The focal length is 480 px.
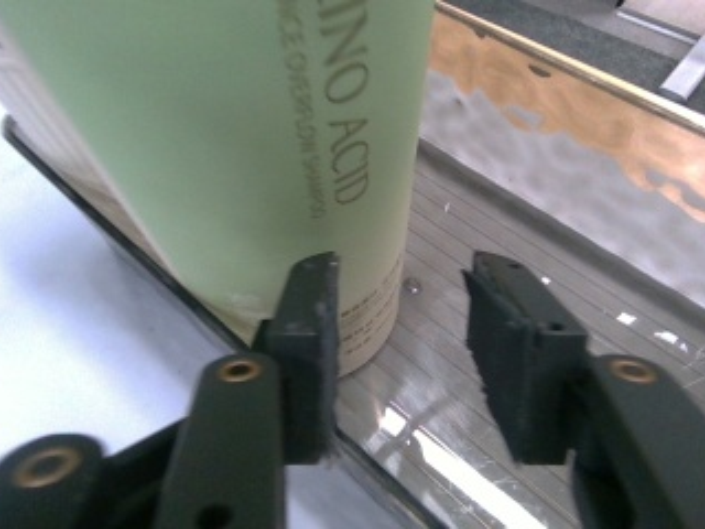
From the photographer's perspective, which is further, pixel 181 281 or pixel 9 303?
pixel 9 303

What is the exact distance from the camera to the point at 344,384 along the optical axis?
192mm

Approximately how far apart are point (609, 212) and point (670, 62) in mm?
1341

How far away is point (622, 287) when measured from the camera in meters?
0.208

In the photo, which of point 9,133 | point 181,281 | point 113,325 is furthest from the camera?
point 113,325

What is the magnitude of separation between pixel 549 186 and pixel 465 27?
0.080 metres

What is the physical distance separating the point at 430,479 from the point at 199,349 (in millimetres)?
106

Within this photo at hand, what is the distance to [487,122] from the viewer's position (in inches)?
8.56

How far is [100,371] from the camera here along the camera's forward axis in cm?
20.1

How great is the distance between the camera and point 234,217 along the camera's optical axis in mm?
94

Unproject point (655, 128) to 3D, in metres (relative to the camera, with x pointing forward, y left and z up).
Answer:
(0.166, -0.107, 0.048)

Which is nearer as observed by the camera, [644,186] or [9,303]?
[644,186]

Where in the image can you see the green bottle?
(252,144)

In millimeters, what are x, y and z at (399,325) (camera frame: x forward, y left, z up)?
(203, -20, -26)

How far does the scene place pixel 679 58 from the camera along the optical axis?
1.226 meters

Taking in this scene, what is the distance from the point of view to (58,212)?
0.243 m

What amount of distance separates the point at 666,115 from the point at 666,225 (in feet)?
0.161

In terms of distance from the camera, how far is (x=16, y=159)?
0.859ft
